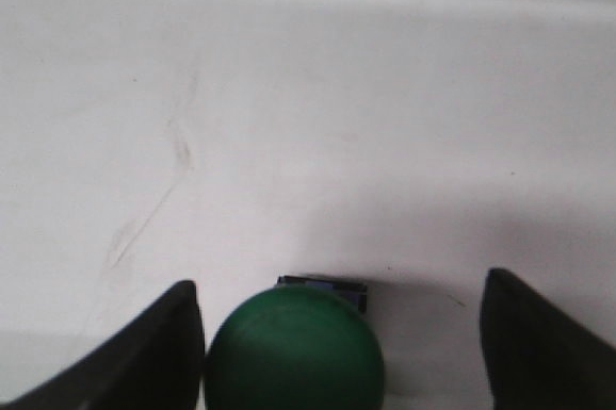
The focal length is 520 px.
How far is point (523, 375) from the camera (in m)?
0.10
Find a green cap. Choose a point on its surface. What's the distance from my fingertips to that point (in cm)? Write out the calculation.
Where the fingertips would meet: pixel (351, 315), depth ~ 11.7 cm
Green cap: pixel (294, 366), depth ~ 11.1 cm
Forward = object depth - fingertip depth = 11.1 - 11.7 = -0.6 cm
Right of the fingertips ~ -1.2 cm
Down from the fingertips ~ 0.9 cm
Straight-line distance = sqrt(forward**2 + right**2 + down**2) = sqrt((-0.6)**2 + (-1.2)**2 + 0.9**2) = 1.6 cm
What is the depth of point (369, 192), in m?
0.19
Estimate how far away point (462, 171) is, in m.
0.19
